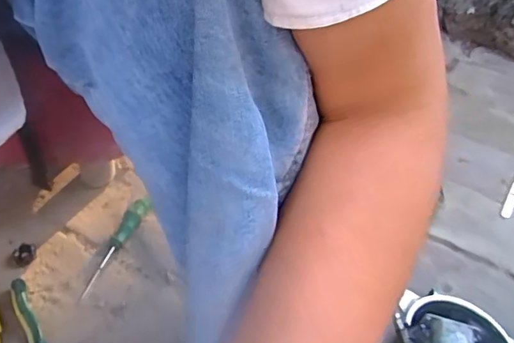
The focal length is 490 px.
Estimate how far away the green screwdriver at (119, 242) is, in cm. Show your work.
Edge pixels: (149, 201), (79, 297)
Actual size parallel to the image plane ≈ 14.1 cm
Size in the image = sqrt((149 - 79)^2 + (297 - 201)^2) = 119 px
Depth = focal length * actual size / size in the image = 490 * 14.1 / 119 = 58.1 cm
